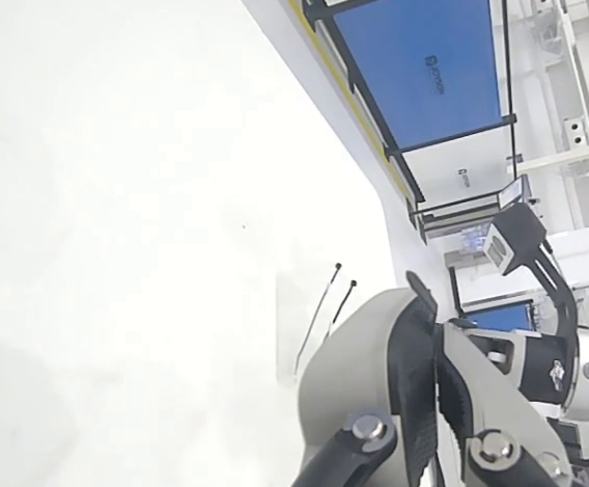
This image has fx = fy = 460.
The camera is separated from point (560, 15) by 4155 mm.
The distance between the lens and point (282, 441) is 338 mm.
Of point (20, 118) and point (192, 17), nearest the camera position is point (20, 118).
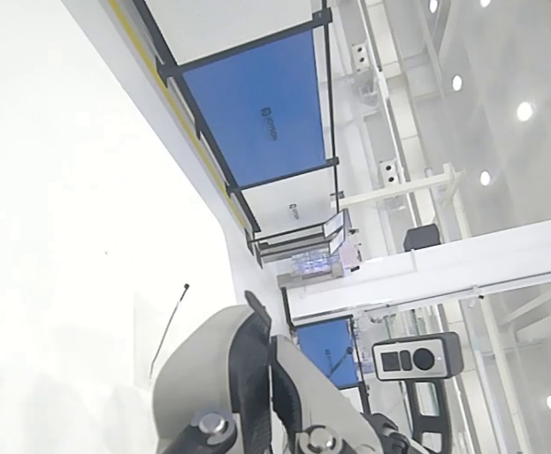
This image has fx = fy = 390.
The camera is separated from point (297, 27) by 2014 mm.
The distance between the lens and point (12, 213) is 233 mm.
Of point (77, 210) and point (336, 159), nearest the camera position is point (77, 210).
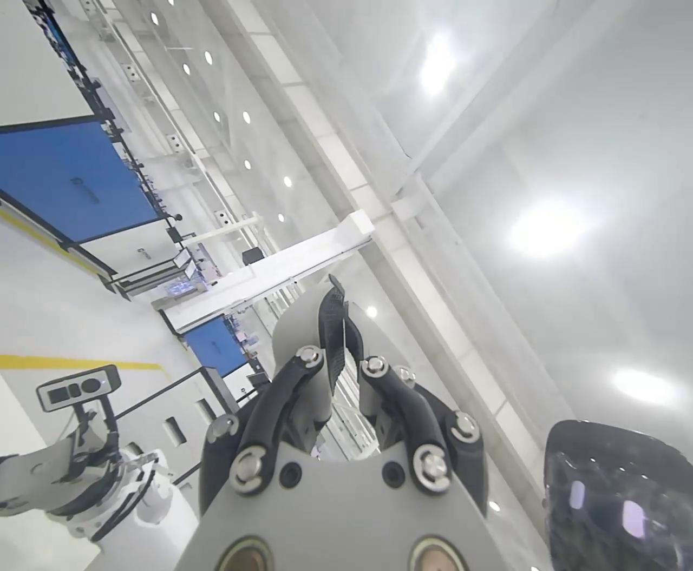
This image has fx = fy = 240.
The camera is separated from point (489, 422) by 3503 mm.
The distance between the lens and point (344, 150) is 3476 mm.
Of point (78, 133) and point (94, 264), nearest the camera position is point (78, 133).
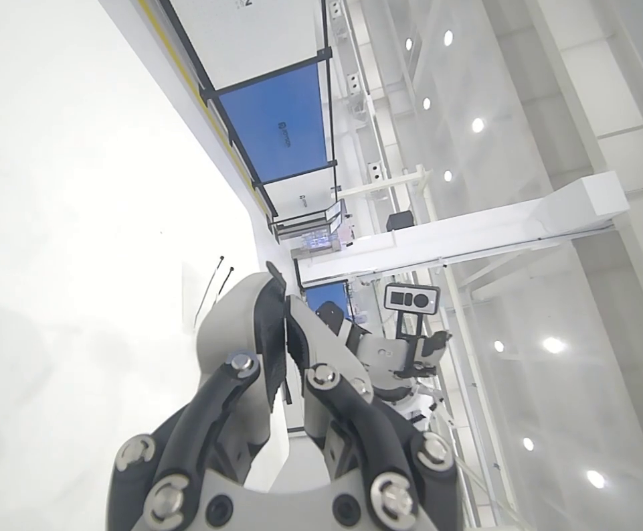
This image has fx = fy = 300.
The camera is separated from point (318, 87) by 1987 mm.
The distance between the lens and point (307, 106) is 2087 mm.
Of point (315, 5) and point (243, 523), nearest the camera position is point (243, 523).
